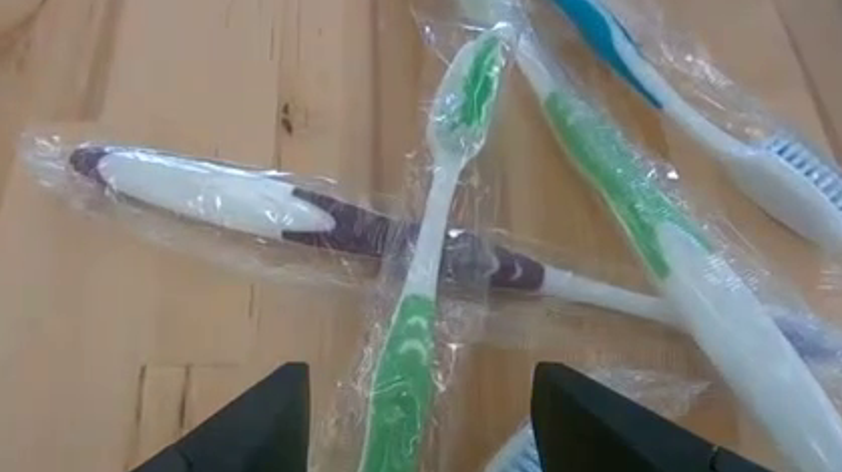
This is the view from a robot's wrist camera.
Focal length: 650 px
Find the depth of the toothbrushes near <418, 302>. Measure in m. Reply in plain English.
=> I'd say 0.147 metres.
